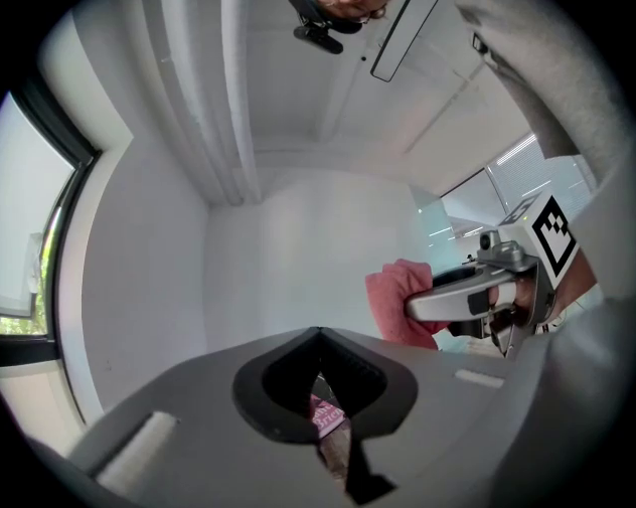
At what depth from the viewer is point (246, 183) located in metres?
1.246

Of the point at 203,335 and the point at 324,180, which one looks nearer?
the point at 203,335

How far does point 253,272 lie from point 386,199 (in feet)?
5.759

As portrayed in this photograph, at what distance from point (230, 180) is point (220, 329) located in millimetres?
1280

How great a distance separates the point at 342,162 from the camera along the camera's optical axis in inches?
74.85

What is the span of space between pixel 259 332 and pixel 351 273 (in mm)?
970

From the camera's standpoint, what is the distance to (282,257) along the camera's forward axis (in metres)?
1.316

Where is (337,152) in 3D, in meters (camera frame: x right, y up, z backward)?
(0.291, 1.506, -1.991)

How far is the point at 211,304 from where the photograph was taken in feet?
3.626

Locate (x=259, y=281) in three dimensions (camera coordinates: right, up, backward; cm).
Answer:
(-49.9, -23.1, -122.9)

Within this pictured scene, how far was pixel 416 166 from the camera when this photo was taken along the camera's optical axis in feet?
7.713

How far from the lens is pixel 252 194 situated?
1.395 m

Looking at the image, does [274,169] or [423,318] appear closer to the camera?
[423,318]

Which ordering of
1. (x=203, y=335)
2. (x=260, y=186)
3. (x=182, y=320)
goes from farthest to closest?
(x=260, y=186) → (x=203, y=335) → (x=182, y=320)

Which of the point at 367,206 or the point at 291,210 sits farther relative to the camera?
the point at 367,206

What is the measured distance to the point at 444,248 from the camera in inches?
76.58

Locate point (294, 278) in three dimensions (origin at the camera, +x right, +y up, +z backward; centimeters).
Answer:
(-20.4, -20.9, -128.9)

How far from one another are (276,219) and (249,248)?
37.4 centimetres

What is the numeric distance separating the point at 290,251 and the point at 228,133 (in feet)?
3.345

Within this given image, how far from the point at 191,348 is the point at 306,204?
5.305 ft

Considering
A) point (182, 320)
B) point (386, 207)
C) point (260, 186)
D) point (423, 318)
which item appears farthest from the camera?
point (386, 207)

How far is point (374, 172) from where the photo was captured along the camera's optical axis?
6.291ft

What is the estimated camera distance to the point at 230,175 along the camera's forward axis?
43.33 inches
